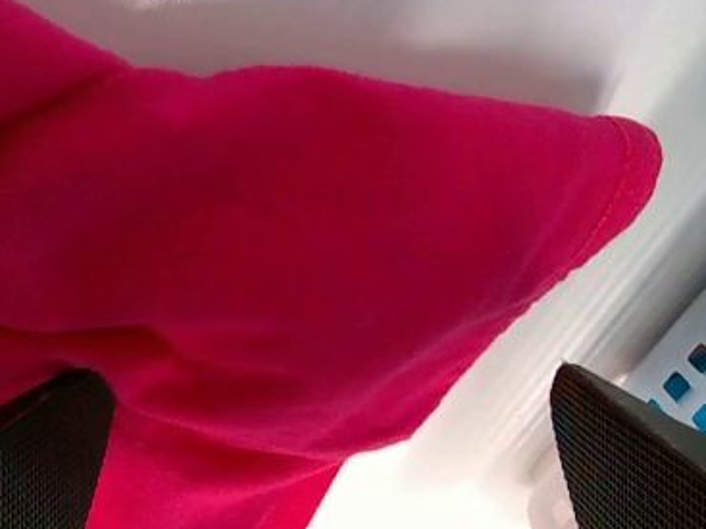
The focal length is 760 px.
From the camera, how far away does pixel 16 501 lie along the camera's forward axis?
0.340 ft

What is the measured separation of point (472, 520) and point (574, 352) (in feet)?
0.24

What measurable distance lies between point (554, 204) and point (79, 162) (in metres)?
0.09

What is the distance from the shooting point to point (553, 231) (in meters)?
0.15

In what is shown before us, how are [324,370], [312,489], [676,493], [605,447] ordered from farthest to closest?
[312,489] → [324,370] → [605,447] → [676,493]

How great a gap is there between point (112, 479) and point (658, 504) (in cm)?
10.8

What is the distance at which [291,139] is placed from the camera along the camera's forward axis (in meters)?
0.12

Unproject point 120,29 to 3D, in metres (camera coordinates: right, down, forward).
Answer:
(-0.035, -0.036, 0.114)

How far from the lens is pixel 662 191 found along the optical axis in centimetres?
19.4

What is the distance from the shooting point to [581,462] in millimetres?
129

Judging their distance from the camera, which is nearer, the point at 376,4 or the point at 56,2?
the point at 56,2

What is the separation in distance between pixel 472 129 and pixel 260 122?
0.04 m

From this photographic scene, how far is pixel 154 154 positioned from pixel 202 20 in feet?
0.08

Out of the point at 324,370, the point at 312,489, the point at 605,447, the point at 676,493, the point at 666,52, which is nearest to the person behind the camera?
the point at 676,493

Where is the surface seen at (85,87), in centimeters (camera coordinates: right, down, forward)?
(-3.9, -2.6, 11.0)

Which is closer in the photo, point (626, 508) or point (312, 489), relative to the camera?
point (626, 508)

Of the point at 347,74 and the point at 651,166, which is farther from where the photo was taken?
the point at 651,166

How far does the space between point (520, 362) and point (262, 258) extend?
107 mm

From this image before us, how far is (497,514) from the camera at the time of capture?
0.851ft

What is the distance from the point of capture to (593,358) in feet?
0.74

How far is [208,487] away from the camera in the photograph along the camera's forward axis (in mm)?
161

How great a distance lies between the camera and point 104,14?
0.11 meters

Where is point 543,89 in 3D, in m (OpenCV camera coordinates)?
(0.039, -0.036, 0.157)
